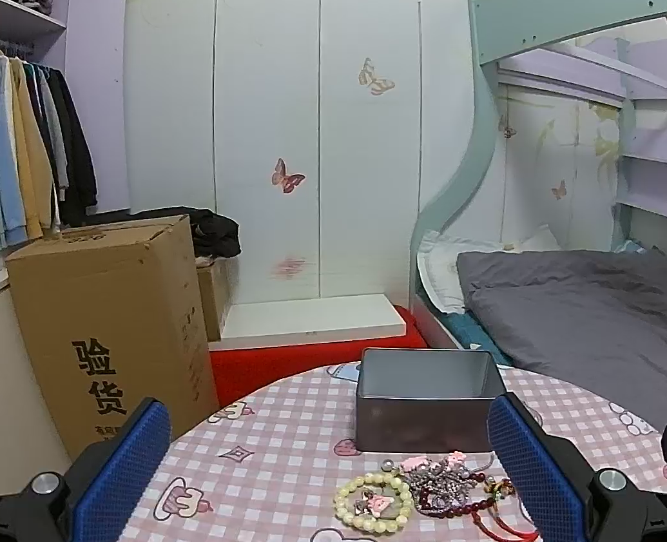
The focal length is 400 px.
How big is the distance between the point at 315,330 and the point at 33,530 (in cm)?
130.3

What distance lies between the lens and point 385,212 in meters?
1.559

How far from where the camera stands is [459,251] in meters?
1.526

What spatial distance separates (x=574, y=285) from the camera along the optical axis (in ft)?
4.134

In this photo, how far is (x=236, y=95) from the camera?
4.436ft

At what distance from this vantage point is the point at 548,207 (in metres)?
1.626

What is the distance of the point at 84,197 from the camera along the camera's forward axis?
3.931 ft

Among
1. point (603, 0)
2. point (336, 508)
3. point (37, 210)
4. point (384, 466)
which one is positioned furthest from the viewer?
point (37, 210)

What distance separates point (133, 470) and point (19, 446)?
3.436 feet

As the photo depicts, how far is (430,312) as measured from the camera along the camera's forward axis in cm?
143.8

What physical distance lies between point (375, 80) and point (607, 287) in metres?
1.169

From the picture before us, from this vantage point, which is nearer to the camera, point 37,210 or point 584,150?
point 37,210

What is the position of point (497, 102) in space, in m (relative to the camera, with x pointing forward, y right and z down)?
(1.465, 0.686, -0.708)

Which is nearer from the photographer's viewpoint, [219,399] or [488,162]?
[219,399]

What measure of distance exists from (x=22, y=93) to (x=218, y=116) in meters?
0.733

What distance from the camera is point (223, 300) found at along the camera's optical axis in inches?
55.12

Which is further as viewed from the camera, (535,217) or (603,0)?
(535,217)

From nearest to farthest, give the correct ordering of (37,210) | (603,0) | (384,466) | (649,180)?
(384,466) → (603,0) → (37,210) → (649,180)

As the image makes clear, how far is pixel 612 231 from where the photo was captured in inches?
67.07

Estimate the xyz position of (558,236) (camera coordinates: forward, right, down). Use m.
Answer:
(1.671, 1.063, -0.173)

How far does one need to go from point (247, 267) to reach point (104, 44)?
1075 mm

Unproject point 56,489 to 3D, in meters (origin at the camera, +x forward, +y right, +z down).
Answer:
(0.058, -0.058, 0.045)

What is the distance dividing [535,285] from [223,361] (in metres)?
1.104
